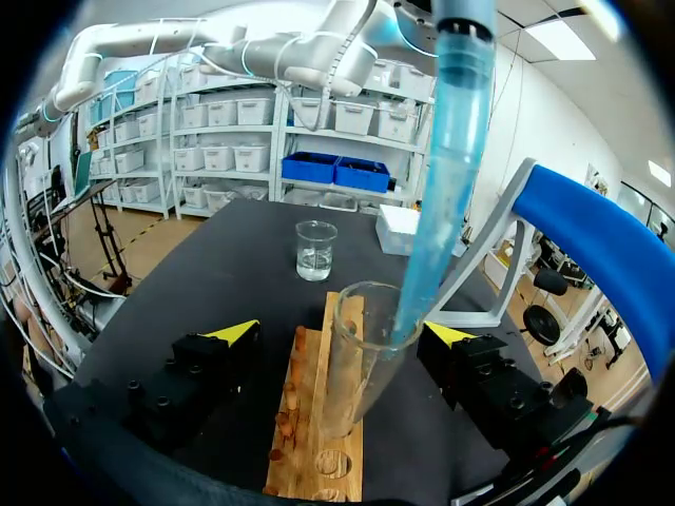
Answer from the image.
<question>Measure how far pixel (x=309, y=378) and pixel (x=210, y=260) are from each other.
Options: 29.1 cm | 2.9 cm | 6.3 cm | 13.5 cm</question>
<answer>29.1 cm</answer>
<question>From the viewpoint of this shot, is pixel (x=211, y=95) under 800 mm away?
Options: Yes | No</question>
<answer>No</answer>
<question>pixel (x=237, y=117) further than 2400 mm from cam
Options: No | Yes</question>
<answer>No</answer>
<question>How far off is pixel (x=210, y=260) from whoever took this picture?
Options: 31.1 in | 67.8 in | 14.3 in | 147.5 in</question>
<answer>14.3 in</answer>
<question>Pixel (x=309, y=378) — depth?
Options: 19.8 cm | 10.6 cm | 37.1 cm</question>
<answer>19.8 cm</answer>
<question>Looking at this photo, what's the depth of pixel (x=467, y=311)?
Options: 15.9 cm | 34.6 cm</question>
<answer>34.6 cm</answer>
